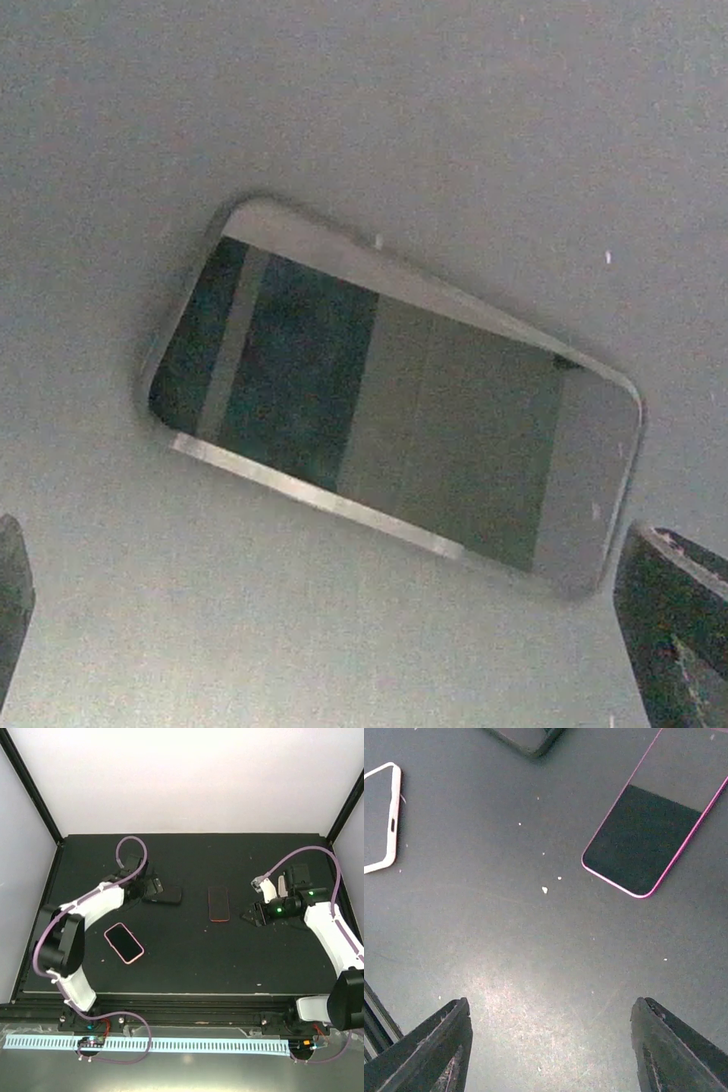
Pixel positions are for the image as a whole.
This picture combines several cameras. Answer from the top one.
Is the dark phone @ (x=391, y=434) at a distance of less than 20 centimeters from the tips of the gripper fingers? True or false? True.
